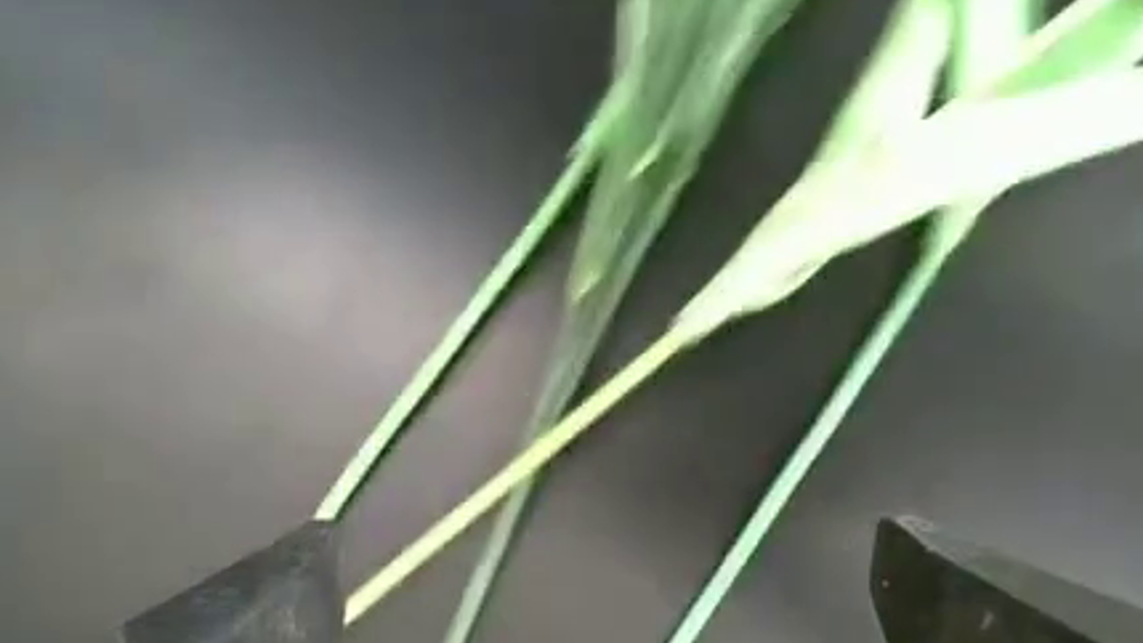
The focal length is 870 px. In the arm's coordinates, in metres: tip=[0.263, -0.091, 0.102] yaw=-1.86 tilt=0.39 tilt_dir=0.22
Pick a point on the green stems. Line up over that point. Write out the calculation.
Green stems: at (750, 530)
Where the gripper would land: (673, 474)
Error right in the picture: about 0.018 m
Error up in the picture: about -0.012 m
Picture right, in the arm's axes = (cos(yaw), sin(yaw)) = (cos(-1.86), sin(-1.86)) = (-0.285, -0.958)
Picture up, in the arm's axes = (-sin(yaw), cos(yaw)) = (0.958, -0.285)
Move = error right * picture right + error up * picture up = 0.018 * (-0.285, -0.958) + (-0.012) * (0.958, -0.285) = (-0.017, -0.014) m
New position = tip + move = (0.263, -0.091) + (-0.017, -0.014) = (0.246, -0.105) m
Length of the move = sqrt((-0.017)^2 + (-0.014)^2) = 0.022 m
Already lined up (within 0.02 m)? 0.022 >= 0.02, so no
